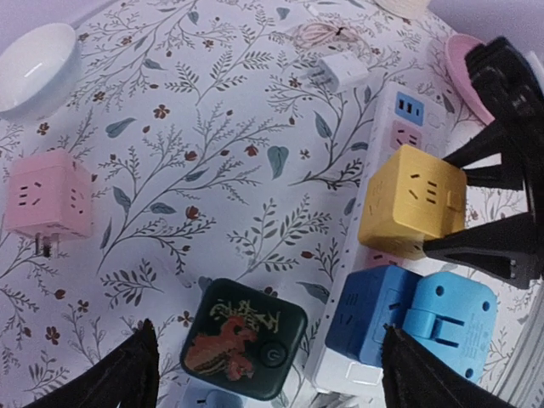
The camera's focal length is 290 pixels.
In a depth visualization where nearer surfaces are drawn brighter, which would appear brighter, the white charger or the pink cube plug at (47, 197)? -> The pink cube plug
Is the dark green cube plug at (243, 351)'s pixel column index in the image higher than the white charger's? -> No
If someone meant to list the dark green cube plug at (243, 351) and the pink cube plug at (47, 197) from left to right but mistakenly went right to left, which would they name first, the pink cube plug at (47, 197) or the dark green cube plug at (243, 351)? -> The dark green cube plug
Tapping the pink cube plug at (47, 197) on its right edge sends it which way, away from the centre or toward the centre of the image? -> Away from the centre
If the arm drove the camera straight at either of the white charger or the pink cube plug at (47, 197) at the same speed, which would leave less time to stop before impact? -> The pink cube plug
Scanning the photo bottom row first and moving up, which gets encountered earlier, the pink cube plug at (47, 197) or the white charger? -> The pink cube plug
